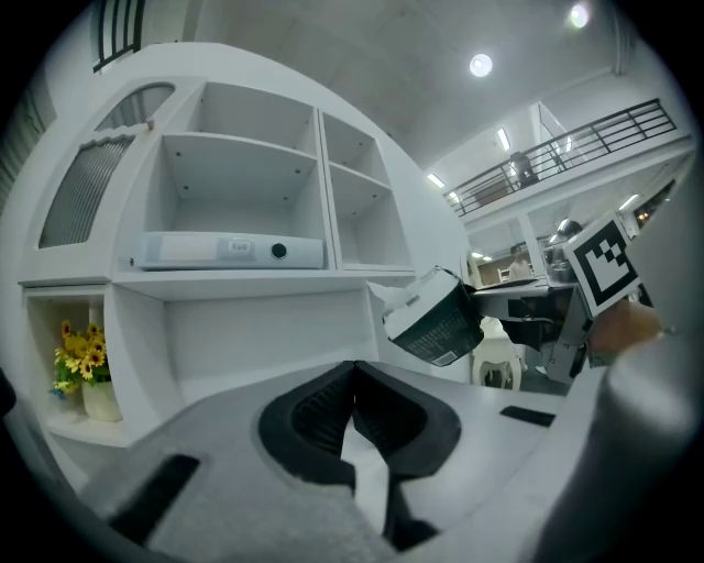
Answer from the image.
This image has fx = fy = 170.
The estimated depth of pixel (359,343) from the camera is sixty-two centimetres.
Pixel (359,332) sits sixty-three centimetres from the camera.
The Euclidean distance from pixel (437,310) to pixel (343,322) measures forty-eight centimetres.
